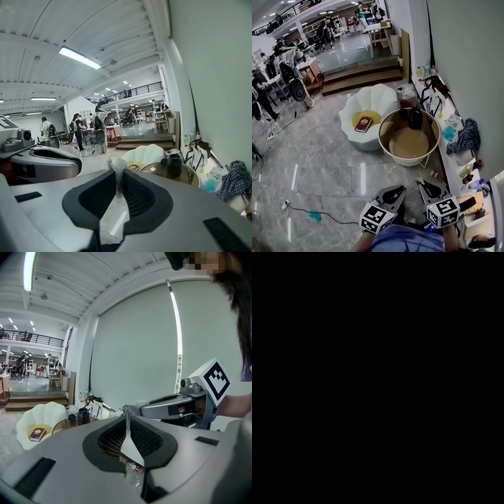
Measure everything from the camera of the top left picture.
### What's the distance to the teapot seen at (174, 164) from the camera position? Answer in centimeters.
roughly 65.1 centimeters

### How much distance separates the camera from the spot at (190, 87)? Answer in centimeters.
roughly 129.9 centimeters

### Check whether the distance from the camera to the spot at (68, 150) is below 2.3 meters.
nope

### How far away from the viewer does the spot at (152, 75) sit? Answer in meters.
roughly 6.039 meters

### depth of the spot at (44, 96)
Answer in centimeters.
roughly 310.7 centimeters

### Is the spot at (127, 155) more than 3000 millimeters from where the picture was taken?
nope

